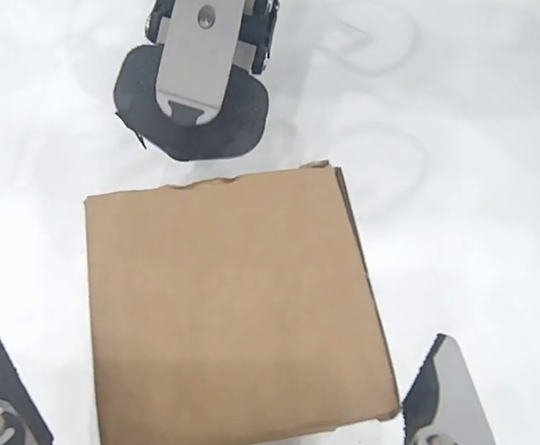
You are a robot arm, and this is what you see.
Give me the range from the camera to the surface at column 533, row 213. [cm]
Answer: around 24.1 cm
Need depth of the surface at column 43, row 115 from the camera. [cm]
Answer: around 25.2 cm
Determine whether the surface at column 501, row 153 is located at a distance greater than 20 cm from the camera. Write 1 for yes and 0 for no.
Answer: 1
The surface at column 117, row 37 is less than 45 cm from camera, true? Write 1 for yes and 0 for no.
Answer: 1
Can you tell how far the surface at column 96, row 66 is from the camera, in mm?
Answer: around 276 mm
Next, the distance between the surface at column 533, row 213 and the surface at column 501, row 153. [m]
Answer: around 0.041 m
